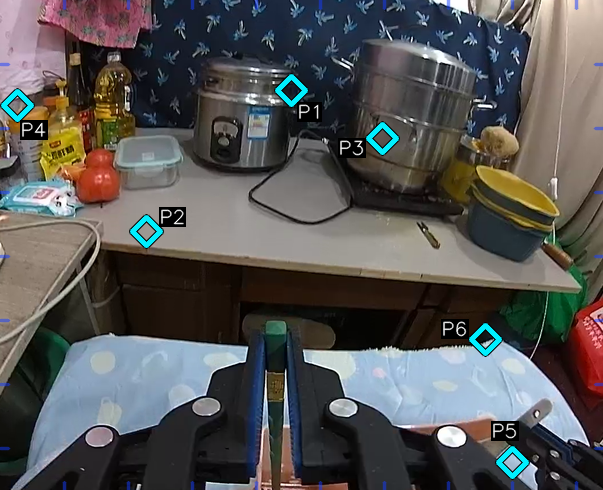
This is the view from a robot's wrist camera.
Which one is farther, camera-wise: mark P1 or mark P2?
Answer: mark P1
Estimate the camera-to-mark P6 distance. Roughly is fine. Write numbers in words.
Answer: nine hundred thirty-nine millimetres
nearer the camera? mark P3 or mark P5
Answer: mark P5
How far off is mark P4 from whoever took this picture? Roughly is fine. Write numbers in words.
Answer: six hundred forty-one millimetres
